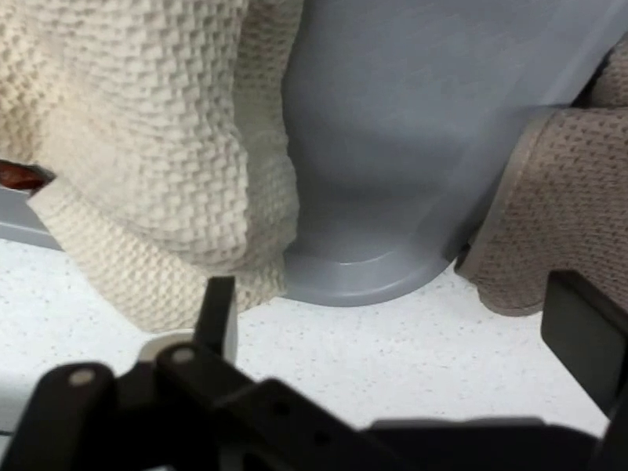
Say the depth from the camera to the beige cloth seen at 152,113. 0.161 m
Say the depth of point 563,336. 0.153 m
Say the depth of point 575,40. 0.227 m
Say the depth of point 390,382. 0.405 m
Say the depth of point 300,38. 0.229 m
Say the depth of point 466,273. 0.268 m
